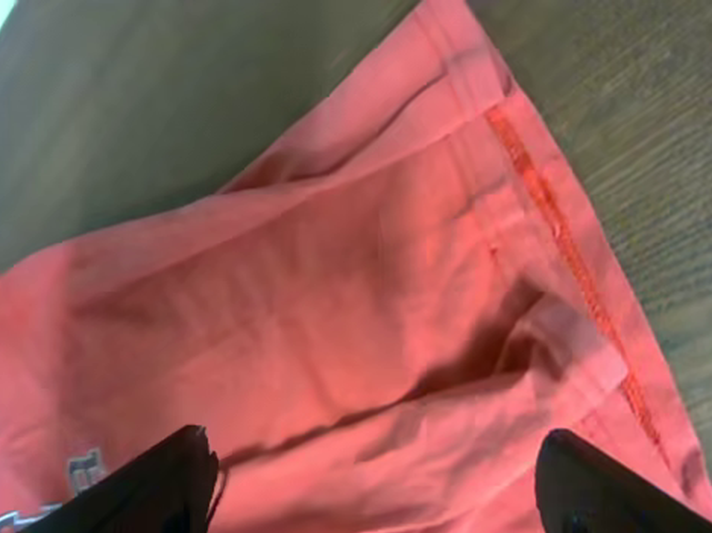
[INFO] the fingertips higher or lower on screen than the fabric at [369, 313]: lower
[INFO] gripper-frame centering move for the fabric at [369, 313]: 0.3 centimeters left / 4.7 centimeters down
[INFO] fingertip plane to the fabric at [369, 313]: 13.9 centimeters
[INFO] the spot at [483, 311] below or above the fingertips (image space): above
